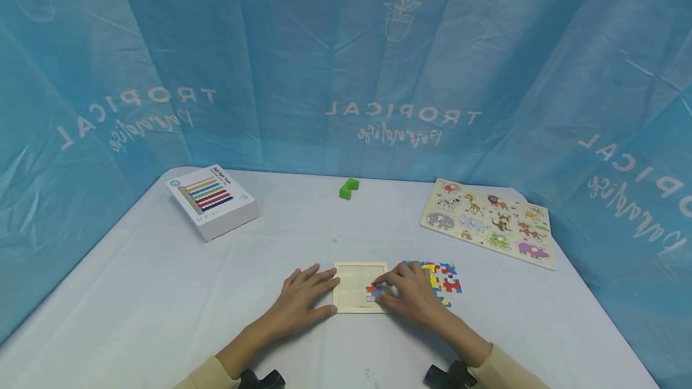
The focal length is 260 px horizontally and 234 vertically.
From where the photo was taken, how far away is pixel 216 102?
61.6 centimetres

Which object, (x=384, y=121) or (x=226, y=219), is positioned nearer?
(x=226, y=219)

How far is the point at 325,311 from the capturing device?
438mm

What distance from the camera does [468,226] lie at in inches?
25.07

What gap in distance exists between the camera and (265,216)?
0.608m

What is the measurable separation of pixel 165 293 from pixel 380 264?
38.9 centimetres

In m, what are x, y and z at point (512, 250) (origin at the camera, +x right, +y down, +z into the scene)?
(0.363, 0.142, 0.591)

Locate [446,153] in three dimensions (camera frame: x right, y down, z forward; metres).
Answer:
(0.256, -0.122, 0.714)

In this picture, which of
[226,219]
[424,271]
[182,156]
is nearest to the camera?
[424,271]

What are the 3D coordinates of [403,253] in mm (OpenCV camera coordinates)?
(110, 144, 568)

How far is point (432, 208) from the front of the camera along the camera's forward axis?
0.673 m

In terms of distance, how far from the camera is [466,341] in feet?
1.211

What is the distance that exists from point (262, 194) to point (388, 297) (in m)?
0.408

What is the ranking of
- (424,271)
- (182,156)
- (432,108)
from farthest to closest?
1. (182,156)
2. (432,108)
3. (424,271)

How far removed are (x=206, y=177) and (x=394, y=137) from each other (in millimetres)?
477

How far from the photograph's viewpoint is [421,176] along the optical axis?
76.8cm

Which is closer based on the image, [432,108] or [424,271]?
[424,271]

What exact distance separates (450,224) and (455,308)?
22.3cm

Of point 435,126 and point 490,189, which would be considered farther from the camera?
point 490,189

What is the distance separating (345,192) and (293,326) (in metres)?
0.371

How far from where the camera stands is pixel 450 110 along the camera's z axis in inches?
24.28

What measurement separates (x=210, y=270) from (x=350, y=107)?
483mm

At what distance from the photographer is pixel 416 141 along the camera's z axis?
685 millimetres
